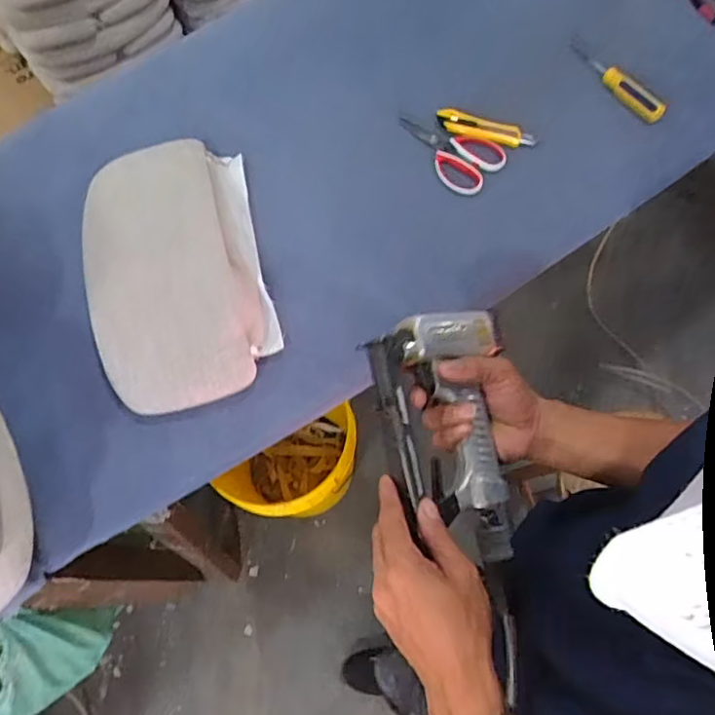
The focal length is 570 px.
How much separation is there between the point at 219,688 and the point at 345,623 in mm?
329

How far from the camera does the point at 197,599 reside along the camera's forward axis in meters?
1.408

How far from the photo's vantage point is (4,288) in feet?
3.027

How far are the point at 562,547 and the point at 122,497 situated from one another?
576mm

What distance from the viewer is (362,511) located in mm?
1499

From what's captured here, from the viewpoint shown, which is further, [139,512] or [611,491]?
[139,512]

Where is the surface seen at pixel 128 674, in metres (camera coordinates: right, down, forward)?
(-0.556, 0.769, 1.388)

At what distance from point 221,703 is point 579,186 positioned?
135.5 centimetres

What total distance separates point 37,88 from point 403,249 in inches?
72.55

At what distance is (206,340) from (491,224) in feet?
1.551

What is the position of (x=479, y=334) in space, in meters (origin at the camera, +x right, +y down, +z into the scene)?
(0.109, -0.020, 0.509)

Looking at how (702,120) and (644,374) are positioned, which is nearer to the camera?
(702,120)

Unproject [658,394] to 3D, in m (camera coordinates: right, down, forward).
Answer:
(0.722, 0.087, 1.371)

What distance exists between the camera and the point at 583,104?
3.083 ft

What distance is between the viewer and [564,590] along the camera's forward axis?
42.4cm

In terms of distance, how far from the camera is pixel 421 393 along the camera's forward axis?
47.4 cm

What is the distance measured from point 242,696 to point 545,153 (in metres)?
1.345

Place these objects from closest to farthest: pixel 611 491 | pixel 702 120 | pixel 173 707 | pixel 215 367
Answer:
pixel 611 491, pixel 215 367, pixel 702 120, pixel 173 707

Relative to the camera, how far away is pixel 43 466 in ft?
2.521

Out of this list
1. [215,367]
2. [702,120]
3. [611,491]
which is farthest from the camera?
[702,120]

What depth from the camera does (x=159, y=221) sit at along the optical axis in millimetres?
845

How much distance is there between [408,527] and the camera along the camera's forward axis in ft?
1.371

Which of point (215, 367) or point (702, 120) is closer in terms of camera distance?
point (215, 367)
